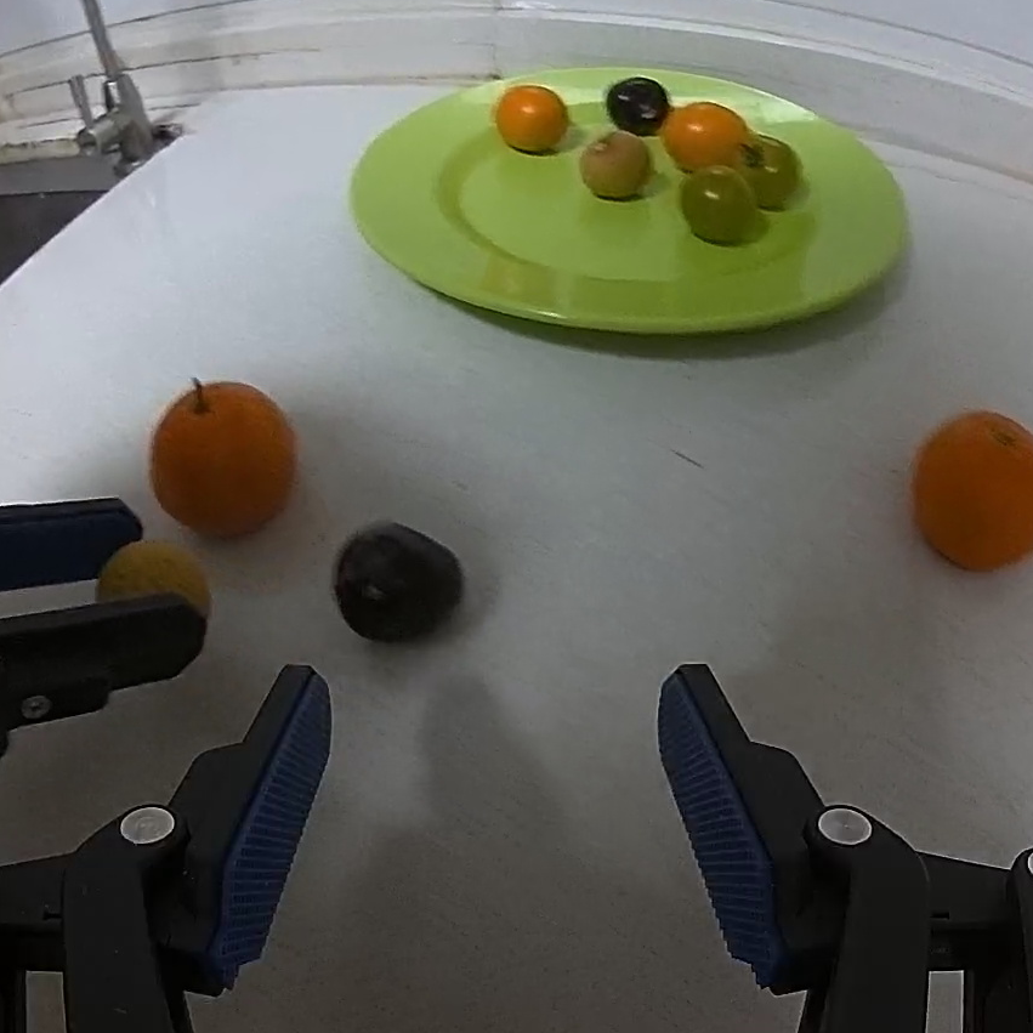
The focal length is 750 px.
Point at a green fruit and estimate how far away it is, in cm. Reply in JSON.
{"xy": [715, 200], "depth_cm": 23.9}
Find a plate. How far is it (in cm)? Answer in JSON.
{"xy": [493, 227], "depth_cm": 26.7}
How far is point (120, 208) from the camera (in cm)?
33.3
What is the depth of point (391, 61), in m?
0.39
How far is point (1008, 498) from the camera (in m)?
0.15
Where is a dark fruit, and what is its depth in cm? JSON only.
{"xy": [398, 584], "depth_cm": 15.3}
